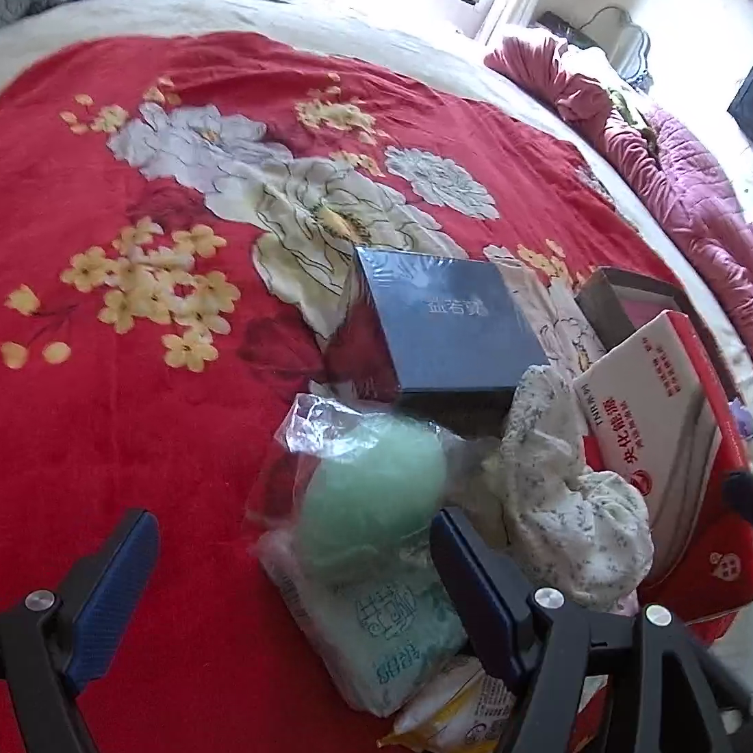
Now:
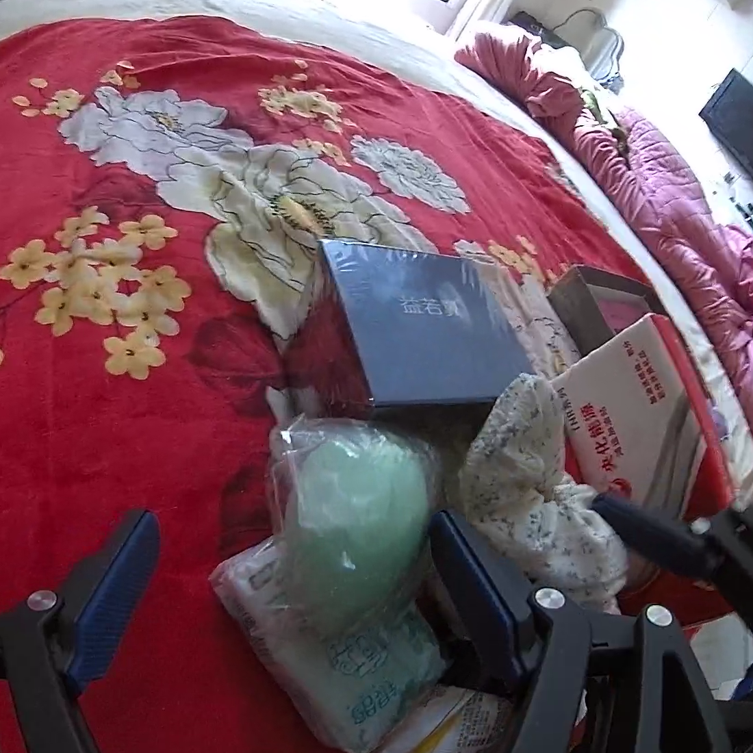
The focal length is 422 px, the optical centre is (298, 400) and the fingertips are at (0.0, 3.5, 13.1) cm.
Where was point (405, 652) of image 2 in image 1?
[429, 619]
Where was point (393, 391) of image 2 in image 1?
[418, 380]
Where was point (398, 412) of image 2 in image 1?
[422, 399]
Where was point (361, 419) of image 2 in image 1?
[389, 405]
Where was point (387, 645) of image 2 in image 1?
[412, 611]
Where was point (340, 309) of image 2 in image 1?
[373, 310]
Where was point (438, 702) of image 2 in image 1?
[458, 671]
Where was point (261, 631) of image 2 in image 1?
[298, 593]
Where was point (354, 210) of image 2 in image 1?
[389, 219]
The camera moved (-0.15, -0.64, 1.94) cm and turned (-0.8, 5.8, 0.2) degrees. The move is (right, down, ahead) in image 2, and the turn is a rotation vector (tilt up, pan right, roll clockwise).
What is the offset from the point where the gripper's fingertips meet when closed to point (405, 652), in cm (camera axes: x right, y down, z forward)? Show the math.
In image 1: (429, 619)
Lens distortion: too large to triangulate
Depth: about 11.9 cm
Right of the camera: about 3.6 cm
Down from the camera: about 8.4 cm
Offset = (right, down, depth) - fingertips = (3.6, 8.4, 11.9) - (0.0, 3.5, 13.1) = (3.6, 4.9, -1.2) cm
Would the fingertips close on that exact spot? no
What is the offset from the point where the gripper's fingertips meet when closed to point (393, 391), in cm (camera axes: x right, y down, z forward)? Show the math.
In image 1: (418, 380)
Lens distortion: too large to triangulate
Depth: about 11.9 cm
Right of the camera = (x - centre x) * depth / focal length = (393 - 298) * 11.9 / 422 = 2.7 cm
Down from the camera = (y - centre y) * depth / focal length = (391 - 400) * 11.9 / 422 = -0.3 cm
Offset = (right, down, depth) - fingertips = (2.7, -0.3, 11.9) - (0.0, 3.5, 13.1) = (2.7, -3.8, -1.2) cm
Would the fingertips close on that exact spot? no
